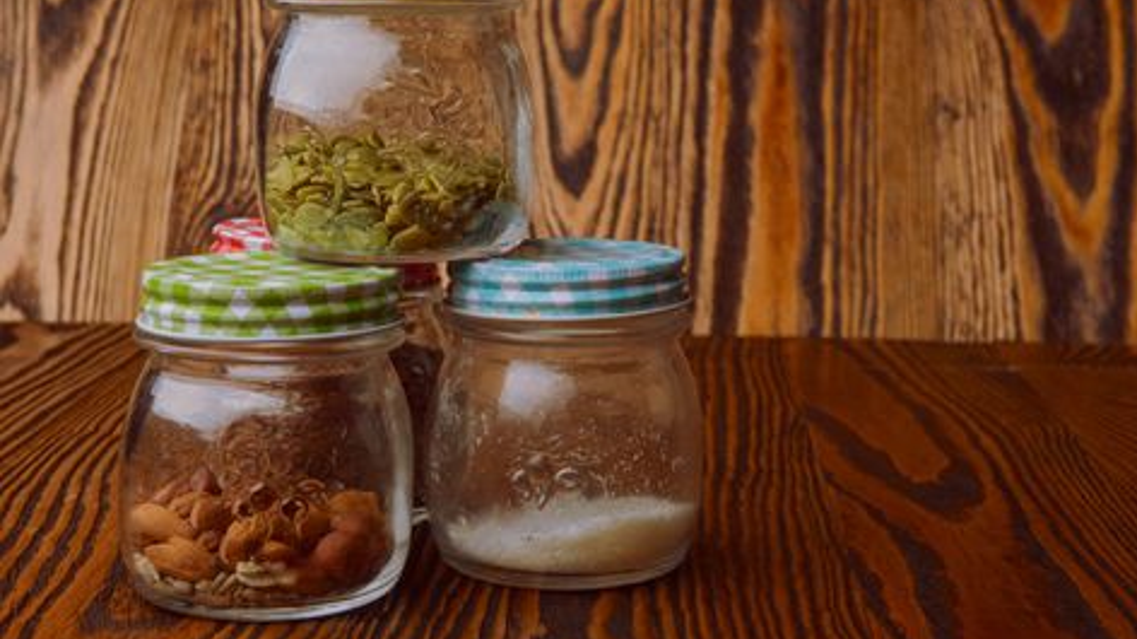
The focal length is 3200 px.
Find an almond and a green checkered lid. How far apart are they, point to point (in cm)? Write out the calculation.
Almond: at (348, 555), depth ≈ 84.7 cm
Green checkered lid: at (263, 297), depth ≈ 83.7 cm
Difference across the image ≈ 7.2 cm
Depth difference = 84.7 - 83.7 = 1.0 cm
Total distance = √(difference across the image² + depth difference²) = √(7.2² + 1.0²) = 7.3 cm
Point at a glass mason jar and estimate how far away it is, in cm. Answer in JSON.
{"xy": [268, 437], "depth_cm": 84.4}
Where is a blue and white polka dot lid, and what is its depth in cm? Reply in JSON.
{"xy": [572, 280], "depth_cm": 87.0}
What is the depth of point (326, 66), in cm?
92.6
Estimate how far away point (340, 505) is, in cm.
85.1
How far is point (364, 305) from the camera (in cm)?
85.4
